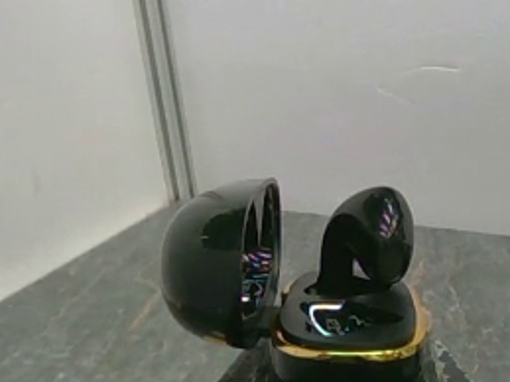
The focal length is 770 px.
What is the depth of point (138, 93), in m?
0.955
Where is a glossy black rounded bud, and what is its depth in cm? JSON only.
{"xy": [221, 245], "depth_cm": 11.5}
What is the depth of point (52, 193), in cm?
85.0
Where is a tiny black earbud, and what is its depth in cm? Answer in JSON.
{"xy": [371, 225], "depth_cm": 13.1}
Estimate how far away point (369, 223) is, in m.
0.131
